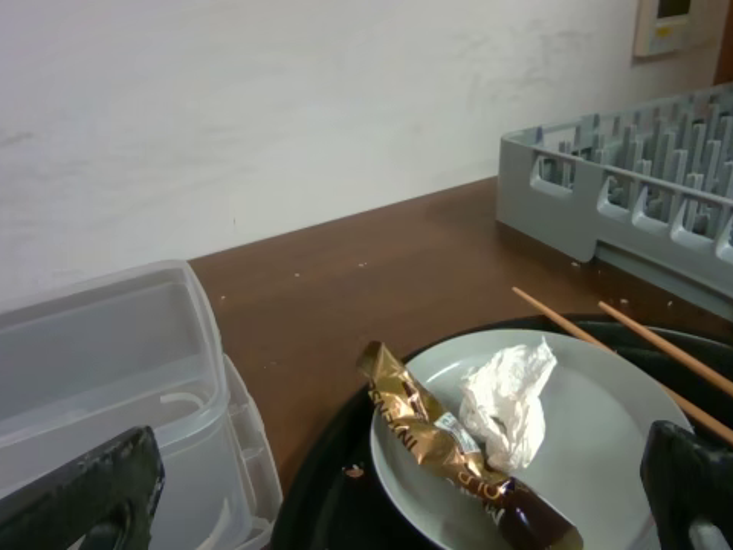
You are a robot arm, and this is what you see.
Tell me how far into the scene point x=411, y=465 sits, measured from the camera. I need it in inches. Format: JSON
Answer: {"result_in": 11.2}
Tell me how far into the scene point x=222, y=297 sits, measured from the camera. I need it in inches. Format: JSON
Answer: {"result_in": 21.0}
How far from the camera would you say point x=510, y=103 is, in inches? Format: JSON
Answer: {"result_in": 28.7}
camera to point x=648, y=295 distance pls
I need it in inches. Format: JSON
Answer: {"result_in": 16.9}
